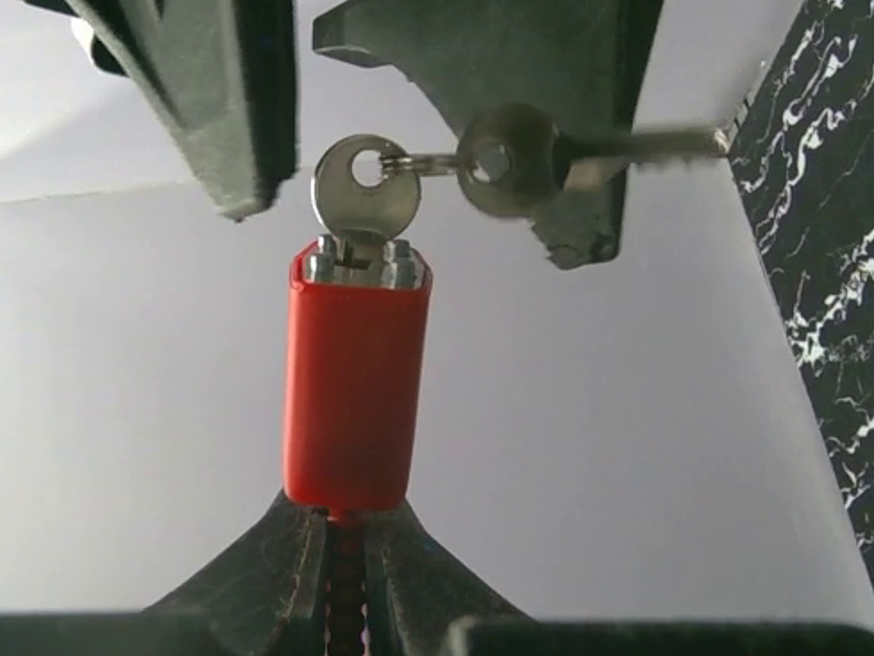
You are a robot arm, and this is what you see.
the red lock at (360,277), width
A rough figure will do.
around 17 mm
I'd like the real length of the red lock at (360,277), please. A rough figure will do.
around 37 mm
